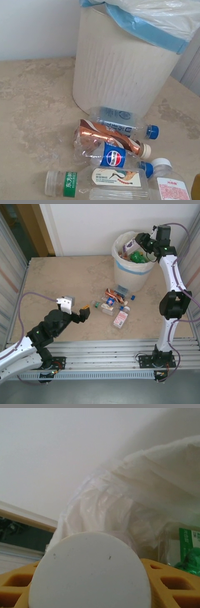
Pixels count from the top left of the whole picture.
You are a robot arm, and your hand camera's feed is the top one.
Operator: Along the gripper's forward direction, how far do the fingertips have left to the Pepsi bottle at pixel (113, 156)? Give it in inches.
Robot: 8.6 inches more.
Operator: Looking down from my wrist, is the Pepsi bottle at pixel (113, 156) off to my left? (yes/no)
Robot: no
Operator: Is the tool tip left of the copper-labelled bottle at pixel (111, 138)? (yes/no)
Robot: yes
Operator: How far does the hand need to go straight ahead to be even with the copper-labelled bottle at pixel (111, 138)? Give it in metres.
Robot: 0.269 metres in the pointing direction.
